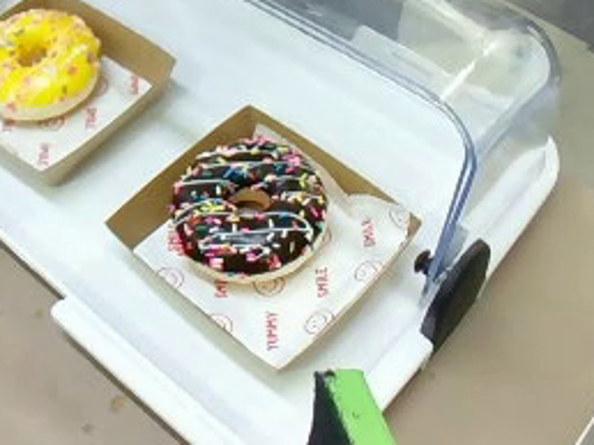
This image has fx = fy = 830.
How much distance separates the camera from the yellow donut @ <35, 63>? approx. 56.1 centimetres
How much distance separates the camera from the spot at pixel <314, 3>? approx. 38.4 centimetres
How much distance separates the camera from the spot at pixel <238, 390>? approx. 45.4 centimetres
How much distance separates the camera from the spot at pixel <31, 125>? approx. 55.0 centimetres
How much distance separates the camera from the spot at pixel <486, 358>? approx. 48.4 centimetres
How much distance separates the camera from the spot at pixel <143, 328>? approx. 47.4 centimetres
